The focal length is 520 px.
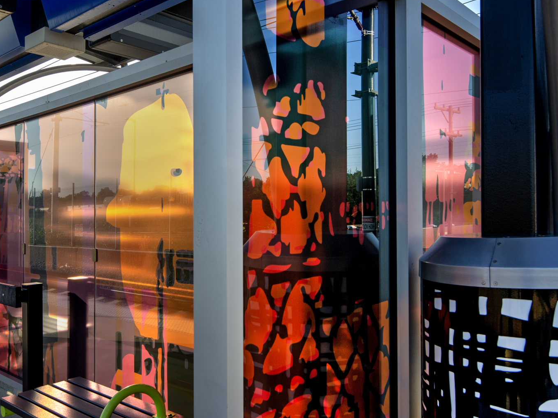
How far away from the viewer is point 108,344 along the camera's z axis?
370 centimetres

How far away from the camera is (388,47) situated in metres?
2.12

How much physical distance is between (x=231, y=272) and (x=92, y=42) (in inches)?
166

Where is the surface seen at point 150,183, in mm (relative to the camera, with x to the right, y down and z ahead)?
(-854, -167, 3359)

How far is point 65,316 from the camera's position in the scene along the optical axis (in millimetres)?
4020

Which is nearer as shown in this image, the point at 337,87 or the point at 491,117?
the point at 491,117

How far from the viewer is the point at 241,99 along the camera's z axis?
4.35ft

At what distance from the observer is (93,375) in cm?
384

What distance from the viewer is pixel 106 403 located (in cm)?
272

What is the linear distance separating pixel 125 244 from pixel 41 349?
1.19m

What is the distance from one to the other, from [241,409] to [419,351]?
3.48 feet

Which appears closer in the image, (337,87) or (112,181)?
(337,87)

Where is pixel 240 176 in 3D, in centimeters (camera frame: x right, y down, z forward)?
(-10, -8, 129)

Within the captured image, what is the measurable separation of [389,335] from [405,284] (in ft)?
0.67

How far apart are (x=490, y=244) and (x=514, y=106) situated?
0.36 m

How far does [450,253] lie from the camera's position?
143cm

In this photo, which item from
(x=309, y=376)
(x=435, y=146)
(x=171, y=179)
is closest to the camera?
(x=309, y=376)

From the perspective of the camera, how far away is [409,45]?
211 cm

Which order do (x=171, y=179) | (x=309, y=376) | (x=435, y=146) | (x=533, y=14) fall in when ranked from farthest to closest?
1. (x=171, y=179)
2. (x=435, y=146)
3. (x=309, y=376)
4. (x=533, y=14)

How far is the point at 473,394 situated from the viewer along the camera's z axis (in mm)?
1354

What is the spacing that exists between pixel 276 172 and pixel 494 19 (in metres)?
0.70

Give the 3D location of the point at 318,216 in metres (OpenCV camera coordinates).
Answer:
(0.12, 0.02, 1.82)

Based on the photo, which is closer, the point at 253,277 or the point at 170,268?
the point at 253,277
